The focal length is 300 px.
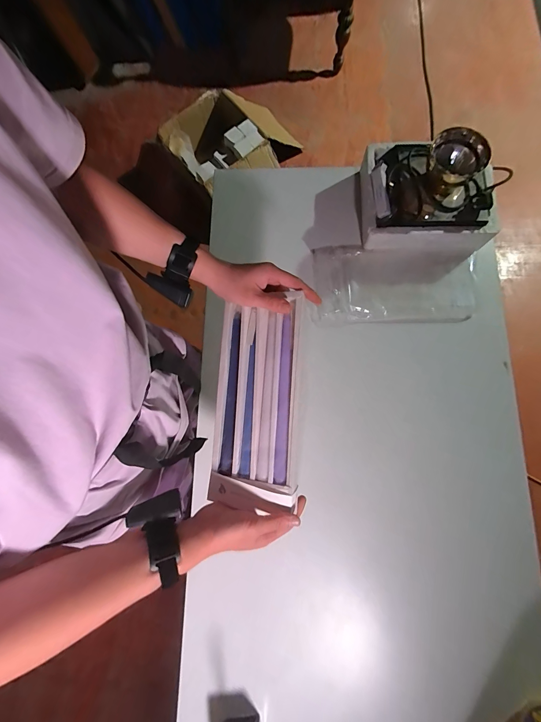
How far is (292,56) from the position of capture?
69.30 inches

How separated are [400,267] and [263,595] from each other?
810mm

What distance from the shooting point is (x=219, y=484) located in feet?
1.515

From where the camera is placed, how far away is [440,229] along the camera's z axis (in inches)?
25.92

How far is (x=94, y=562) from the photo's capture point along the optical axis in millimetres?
350

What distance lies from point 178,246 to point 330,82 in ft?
6.463

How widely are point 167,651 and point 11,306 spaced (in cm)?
194.6

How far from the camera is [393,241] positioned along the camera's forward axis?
0.691 metres

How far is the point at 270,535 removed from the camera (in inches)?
16.55

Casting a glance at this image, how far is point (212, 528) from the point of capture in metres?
0.398

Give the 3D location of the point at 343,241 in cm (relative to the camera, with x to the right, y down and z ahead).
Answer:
(19.7, -32.3, 81.6)

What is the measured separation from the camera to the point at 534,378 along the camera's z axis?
151.6 cm

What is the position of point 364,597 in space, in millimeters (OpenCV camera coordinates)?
(215, 538, 692)

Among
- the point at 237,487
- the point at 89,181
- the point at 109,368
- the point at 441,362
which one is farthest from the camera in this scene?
the point at 441,362

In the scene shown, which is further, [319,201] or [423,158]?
[319,201]

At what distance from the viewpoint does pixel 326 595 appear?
680mm

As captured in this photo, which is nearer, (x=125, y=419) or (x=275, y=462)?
(x=125, y=419)

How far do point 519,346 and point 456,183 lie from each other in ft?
4.207

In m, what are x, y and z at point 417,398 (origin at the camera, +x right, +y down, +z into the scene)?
(0.390, 0.100, 0.804)

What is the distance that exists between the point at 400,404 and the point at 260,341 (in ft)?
1.738

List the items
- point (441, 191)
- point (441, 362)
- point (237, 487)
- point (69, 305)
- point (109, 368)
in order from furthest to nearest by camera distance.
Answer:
1. point (441, 362)
2. point (441, 191)
3. point (237, 487)
4. point (109, 368)
5. point (69, 305)

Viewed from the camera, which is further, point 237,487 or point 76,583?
point 237,487

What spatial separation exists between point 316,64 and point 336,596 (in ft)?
8.106
